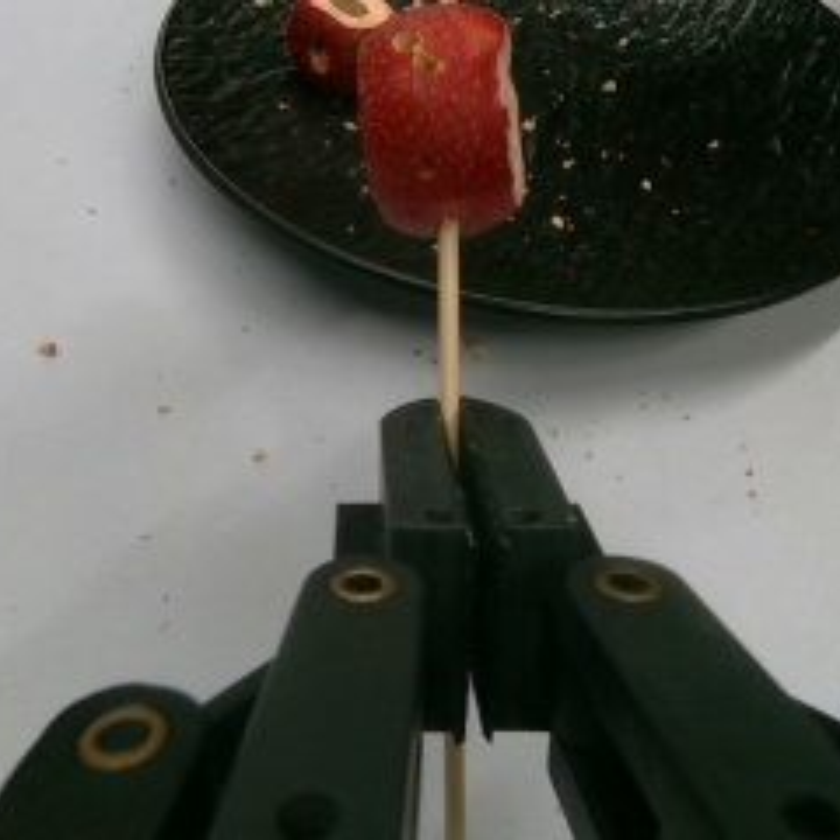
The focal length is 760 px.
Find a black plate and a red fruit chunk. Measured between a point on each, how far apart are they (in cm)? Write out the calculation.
Black plate: at (719, 138), depth ≈ 21.4 cm
Red fruit chunk: at (435, 96), depth ≈ 9.4 cm
Difference across the image ≈ 9.9 cm
Depth difference = 21.4 - 9.4 = 12.0 cm
Total distance = √(difference across the image² + depth difference²) = √(9.9² + 12.0²) = 15.6 cm
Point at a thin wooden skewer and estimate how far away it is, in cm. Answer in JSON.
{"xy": [446, 225], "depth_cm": 10.4}
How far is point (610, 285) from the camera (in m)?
0.164
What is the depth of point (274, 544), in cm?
14.6
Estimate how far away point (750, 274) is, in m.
0.168
